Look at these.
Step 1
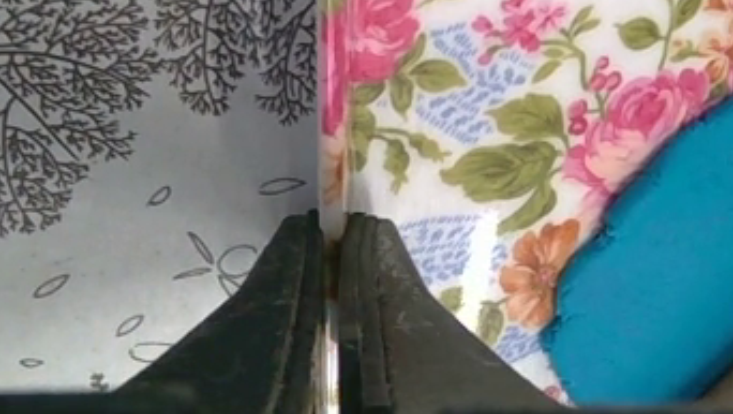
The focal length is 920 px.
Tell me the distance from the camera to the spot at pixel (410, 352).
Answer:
3.5 inches
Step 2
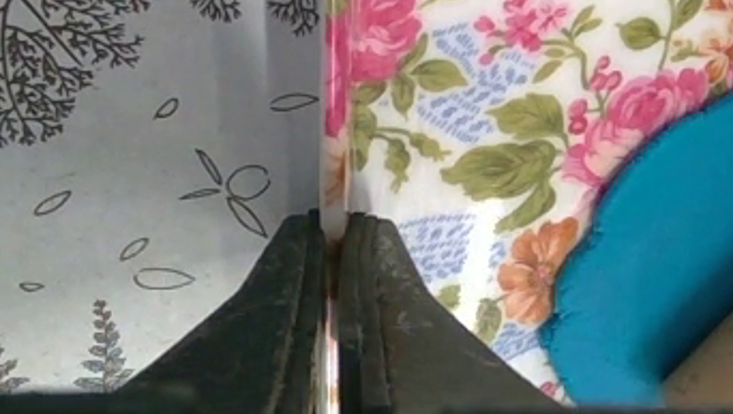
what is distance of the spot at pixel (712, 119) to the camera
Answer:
6.8 inches
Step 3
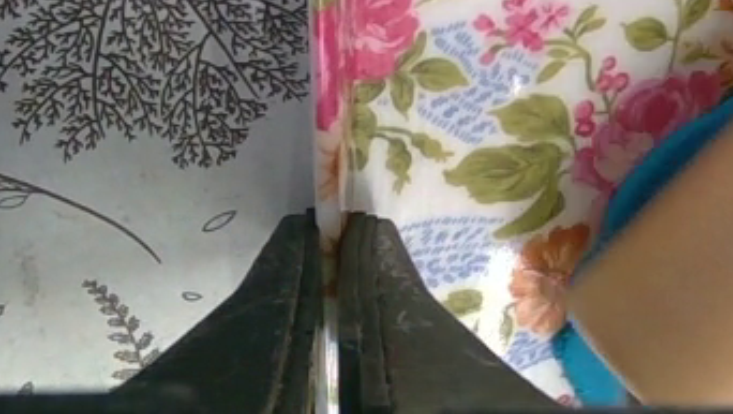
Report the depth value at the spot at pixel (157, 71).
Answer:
5.2 inches
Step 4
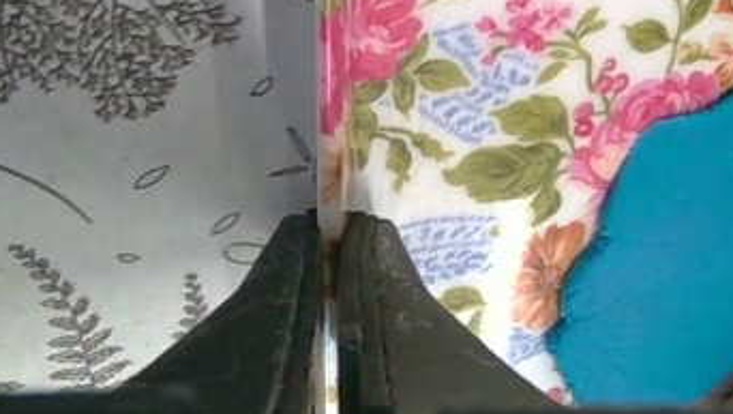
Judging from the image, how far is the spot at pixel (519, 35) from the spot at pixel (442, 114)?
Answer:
0.7 inches
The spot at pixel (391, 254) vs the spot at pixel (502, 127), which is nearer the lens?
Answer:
the spot at pixel (391, 254)
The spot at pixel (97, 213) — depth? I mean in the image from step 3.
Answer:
5.5 inches
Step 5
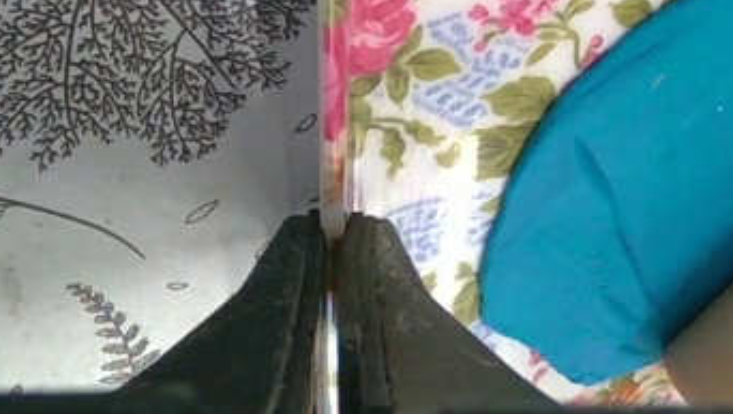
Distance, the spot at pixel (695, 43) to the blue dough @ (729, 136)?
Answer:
1.1 inches
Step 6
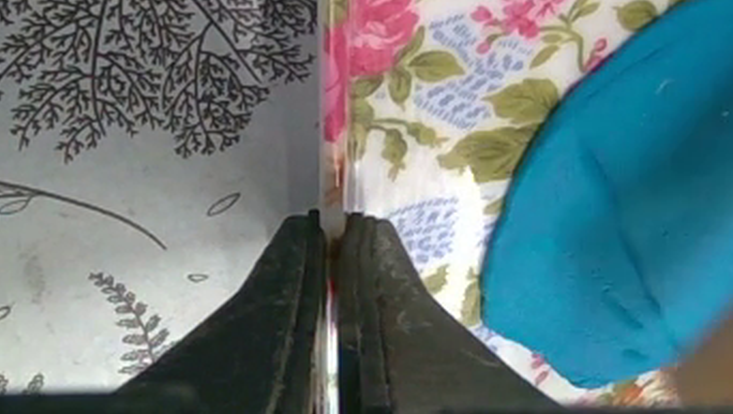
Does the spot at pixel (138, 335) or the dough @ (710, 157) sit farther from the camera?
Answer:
the dough @ (710, 157)
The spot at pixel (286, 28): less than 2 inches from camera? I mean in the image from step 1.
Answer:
no
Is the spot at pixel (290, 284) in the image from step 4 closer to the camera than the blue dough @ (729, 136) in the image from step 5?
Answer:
yes
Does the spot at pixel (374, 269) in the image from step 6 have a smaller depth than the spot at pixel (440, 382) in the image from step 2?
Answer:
no
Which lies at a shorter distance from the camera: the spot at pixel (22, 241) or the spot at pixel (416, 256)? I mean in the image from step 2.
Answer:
the spot at pixel (22, 241)
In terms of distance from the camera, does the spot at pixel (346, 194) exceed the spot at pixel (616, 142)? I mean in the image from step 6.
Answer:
no
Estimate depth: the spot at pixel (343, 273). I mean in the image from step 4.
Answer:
4.5 inches
